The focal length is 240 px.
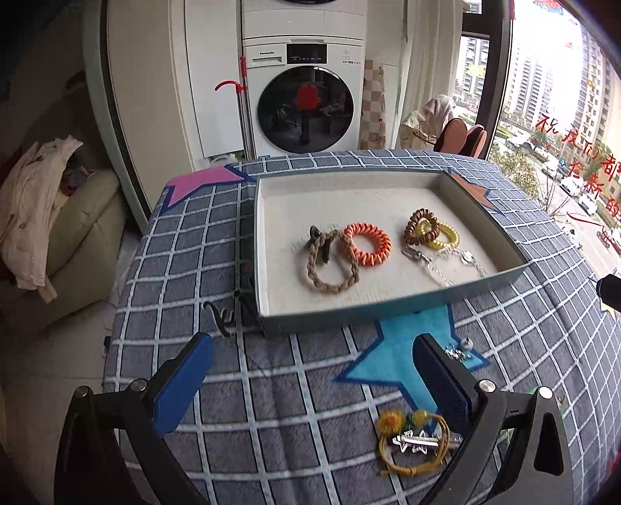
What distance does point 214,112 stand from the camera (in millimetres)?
934

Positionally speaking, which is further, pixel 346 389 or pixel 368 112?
pixel 368 112

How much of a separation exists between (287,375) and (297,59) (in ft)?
4.03

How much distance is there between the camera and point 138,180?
77.8 cm

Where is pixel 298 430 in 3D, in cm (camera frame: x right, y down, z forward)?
(-1.0, 11.2, 13.6)

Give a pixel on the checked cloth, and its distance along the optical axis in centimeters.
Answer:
[272,408], 14.6 centimeters

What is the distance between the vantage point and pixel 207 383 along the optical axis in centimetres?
15.7

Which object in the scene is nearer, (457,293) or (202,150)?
(457,293)

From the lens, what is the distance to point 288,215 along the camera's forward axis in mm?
289

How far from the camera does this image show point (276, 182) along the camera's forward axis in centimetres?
30.6

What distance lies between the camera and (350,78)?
938 mm

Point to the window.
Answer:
[551, 128]

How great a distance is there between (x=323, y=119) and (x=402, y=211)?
3.424ft

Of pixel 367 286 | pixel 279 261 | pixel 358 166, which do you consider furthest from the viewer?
pixel 358 166

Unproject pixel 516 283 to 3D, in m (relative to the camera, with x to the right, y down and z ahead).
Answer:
(0.253, 0.022, 0.217)

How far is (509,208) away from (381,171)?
0.28 metres

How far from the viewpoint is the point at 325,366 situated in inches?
6.66

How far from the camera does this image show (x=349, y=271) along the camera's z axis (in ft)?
0.74

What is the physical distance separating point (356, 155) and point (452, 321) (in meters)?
0.36
